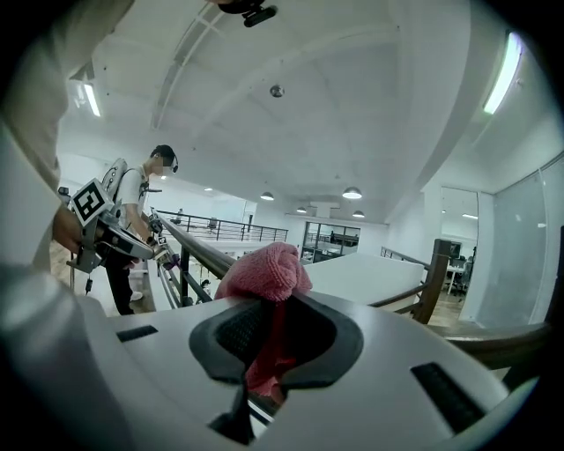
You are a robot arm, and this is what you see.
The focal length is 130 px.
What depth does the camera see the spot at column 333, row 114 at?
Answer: 2445 millimetres
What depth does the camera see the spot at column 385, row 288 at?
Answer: 1244 millimetres
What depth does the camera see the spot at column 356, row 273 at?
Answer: 1492 millimetres
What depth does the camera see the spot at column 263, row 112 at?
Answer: 2724 millimetres
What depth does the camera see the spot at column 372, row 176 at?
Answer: 4281 millimetres
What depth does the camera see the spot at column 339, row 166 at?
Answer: 4384 millimetres
